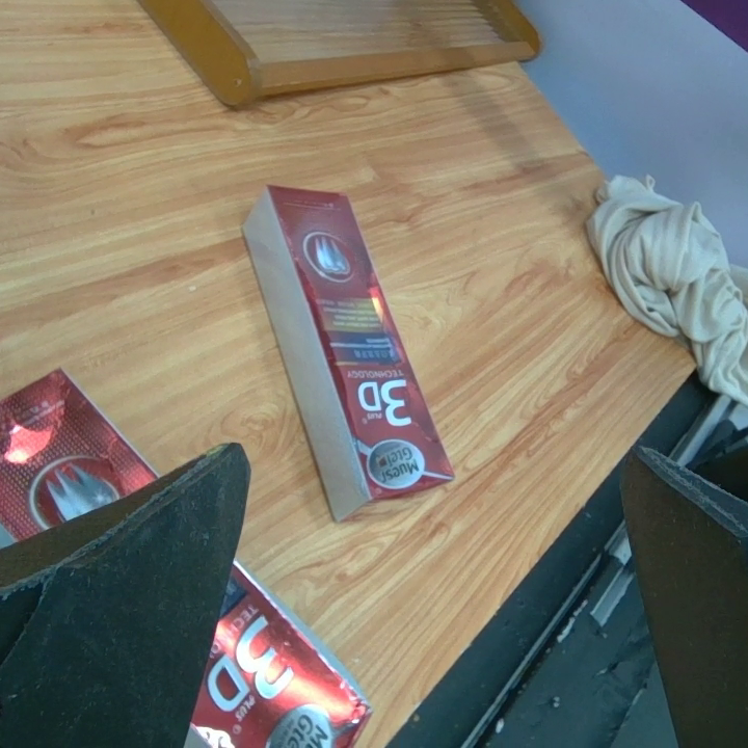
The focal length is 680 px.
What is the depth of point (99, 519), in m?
0.099
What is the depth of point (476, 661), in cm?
37.9
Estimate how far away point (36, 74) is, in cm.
38.4
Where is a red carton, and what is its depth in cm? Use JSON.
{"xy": [379, 453], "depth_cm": 34.8}
